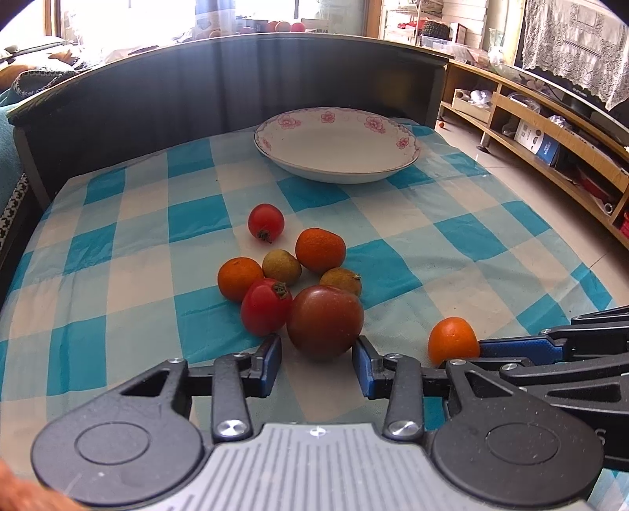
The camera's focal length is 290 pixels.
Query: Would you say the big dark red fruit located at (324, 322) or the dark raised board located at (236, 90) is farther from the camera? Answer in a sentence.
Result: Between the big dark red fruit located at (324, 322) and the dark raised board located at (236, 90), the greater distance from the camera belongs to the dark raised board.
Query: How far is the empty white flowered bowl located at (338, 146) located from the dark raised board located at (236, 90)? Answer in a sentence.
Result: The 3D distance between the empty white flowered bowl located at (338, 146) and the dark raised board located at (236, 90) comes to 14.6cm.
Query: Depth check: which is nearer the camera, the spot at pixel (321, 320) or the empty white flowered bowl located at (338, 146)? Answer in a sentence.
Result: Of the spot at pixel (321, 320) and the empty white flowered bowl located at (338, 146), the one in front from the camera's view is the spot at pixel (321, 320).
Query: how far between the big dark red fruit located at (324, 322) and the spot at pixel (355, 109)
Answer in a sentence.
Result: Measured in 3D, the distance from the big dark red fruit located at (324, 322) to the spot at pixel (355, 109) is 32.6cm.
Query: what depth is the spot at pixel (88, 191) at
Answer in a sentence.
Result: The spot at pixel (88, 191) appears at a camera distance of 26.4cm.
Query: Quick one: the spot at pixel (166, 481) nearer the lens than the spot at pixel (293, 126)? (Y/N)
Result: Y
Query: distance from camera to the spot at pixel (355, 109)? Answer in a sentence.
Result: The spot at pixel (355, 109) appears at a camera distance of 34.6cm.
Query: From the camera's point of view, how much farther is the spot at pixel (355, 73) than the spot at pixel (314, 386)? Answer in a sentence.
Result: With the spot at pixel (314, 386) set to zero depth, the spot at pixel (355, 73) sits at 17.8cm.
